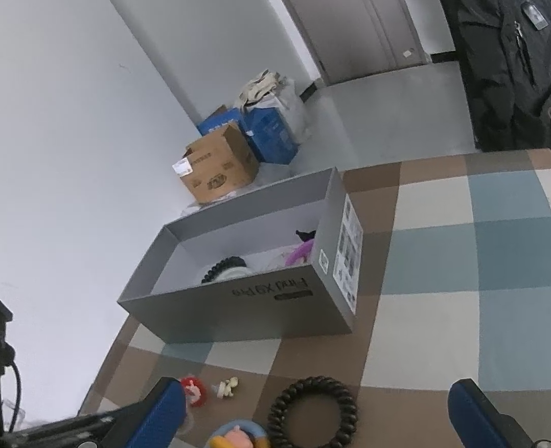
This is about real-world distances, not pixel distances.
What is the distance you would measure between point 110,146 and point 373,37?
6.522ft

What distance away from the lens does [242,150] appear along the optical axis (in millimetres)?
1233

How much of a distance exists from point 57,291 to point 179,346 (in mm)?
890

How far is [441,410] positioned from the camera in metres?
0.116

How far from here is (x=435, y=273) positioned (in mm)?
182

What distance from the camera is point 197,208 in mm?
1267

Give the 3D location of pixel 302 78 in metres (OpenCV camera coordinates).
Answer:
(0.178, -1.176, 2.336)

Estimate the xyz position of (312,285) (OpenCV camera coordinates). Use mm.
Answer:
(19, 32, 161)

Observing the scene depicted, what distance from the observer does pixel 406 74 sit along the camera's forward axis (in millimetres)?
1965

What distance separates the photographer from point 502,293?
0.474ft

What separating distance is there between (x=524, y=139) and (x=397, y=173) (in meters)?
0.229

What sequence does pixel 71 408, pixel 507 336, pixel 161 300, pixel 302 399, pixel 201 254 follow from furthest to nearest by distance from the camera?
pixel 71 408 → pixel 201 254 → pixel 161 300 → pixel 302 399 → pixel 507 336

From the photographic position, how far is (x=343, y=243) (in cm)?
19.8

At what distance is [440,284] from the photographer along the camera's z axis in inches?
6.84

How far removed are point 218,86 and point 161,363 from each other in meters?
1.626

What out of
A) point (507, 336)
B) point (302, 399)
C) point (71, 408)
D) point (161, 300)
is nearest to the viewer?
point (507, 336)

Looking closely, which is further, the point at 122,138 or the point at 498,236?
the point at 122,138

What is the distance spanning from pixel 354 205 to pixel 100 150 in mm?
1084

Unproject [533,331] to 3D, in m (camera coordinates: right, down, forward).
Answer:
(0.134, 0.050, 0.117)

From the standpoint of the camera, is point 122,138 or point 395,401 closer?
point 395,401

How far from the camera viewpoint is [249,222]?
276mm

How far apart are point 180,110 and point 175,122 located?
0.074 meters

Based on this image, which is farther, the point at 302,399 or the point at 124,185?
the point at 124,185
